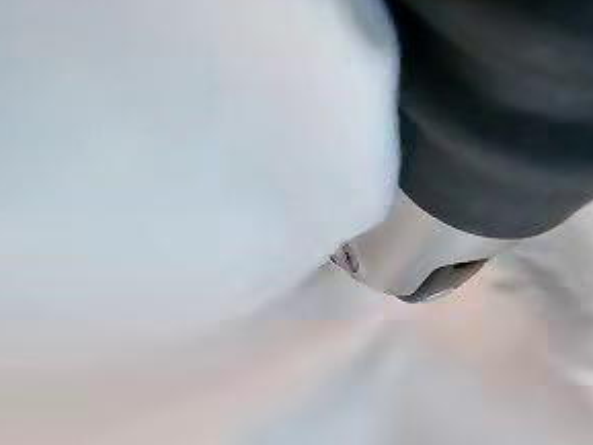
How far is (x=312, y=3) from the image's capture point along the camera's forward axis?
0.073 m

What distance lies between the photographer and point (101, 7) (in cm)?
6.3

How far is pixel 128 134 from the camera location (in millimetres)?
69

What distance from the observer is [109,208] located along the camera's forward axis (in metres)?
0.071

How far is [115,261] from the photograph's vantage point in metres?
0.075

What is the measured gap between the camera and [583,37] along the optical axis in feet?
0.213

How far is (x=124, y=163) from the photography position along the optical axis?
7.0 centimetres

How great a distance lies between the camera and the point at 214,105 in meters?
0.073
